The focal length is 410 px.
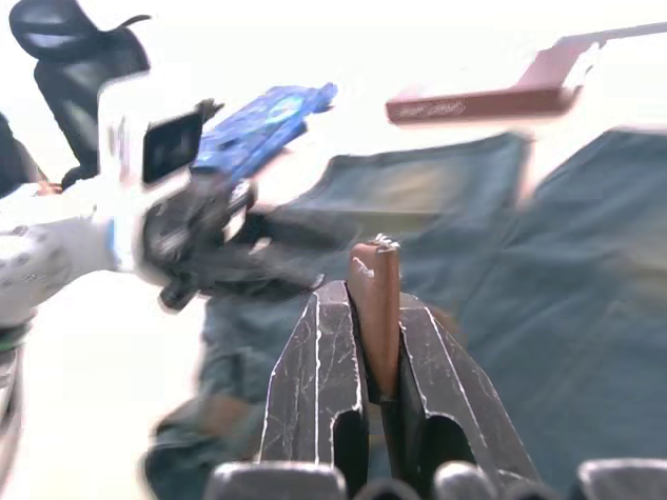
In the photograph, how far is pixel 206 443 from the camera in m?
0.28

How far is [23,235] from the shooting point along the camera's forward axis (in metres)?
0.25

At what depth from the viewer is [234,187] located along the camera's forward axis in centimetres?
25.1

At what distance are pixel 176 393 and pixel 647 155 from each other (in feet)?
1.58

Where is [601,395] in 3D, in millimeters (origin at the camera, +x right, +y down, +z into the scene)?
(153, 83, 236)

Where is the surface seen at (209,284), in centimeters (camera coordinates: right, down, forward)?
(-7.0, 2.0, 23.3)

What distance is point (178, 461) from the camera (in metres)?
0.28

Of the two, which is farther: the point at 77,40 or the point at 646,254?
the point at 77,40

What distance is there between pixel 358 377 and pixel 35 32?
4.469 ft

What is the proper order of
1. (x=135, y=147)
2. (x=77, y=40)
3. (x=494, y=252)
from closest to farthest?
1. (x=135, y=147)
2. (x=494, y=252)
3. (x=77, y=40)

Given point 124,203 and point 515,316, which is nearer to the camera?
point 124,203

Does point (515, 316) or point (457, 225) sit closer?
point (515, 316)

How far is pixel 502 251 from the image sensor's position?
1.133 ft

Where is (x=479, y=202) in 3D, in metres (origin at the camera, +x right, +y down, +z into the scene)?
(0.145, -0.047, 0.410)

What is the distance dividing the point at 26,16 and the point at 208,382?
1.19 meters

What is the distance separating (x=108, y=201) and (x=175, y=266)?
0.206 feet

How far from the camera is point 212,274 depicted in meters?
0.23

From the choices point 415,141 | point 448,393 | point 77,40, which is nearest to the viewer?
point 448,393

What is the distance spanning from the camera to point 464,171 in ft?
1.57

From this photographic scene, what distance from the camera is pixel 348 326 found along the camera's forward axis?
0.07 metres

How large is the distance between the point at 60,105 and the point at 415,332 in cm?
135.8

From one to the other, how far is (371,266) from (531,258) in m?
0.29

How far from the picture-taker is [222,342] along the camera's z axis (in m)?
0.34
